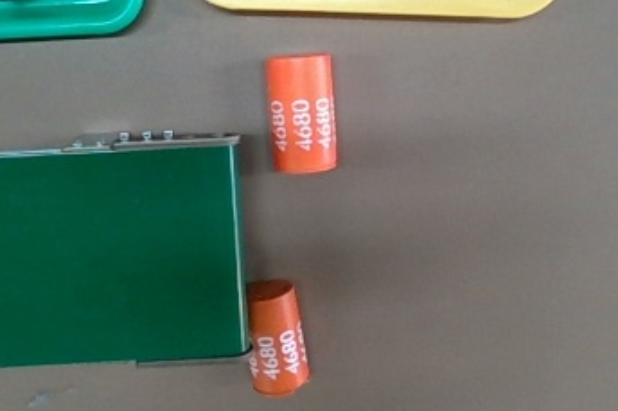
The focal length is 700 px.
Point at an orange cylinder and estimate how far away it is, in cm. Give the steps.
Pixel: (300, 90)
Edge pixels: (297, 57), (306, 173)
Apparent span = sqrt((306 - 297)^2 + (173 - 57)^2) = 116 px
True span ≈ 8.0 cm
Distance = focal length * true span / apparent span = 700 * 8.0 / 116 = 48.3 cm
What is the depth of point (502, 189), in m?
0.538
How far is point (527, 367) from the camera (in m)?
0.578
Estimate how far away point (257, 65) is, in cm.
50.9
